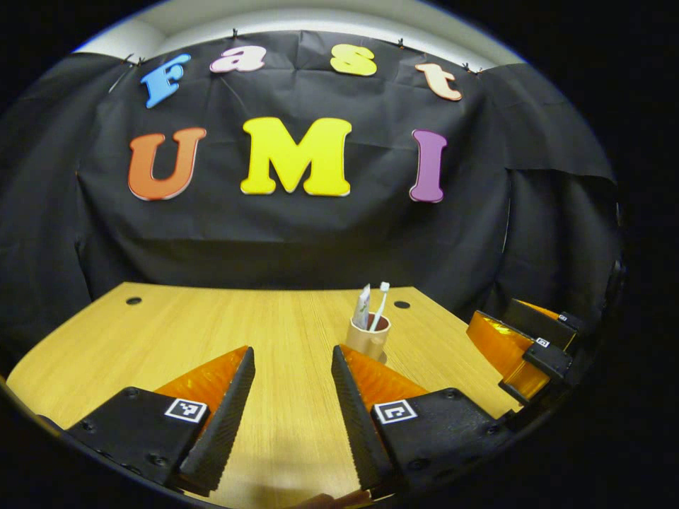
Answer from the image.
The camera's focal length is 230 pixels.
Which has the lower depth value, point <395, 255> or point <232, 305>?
Point <232, 305>
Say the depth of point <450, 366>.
31.1 cm
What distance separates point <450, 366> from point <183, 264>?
59.9 cm
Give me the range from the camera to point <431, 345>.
37.2 cm
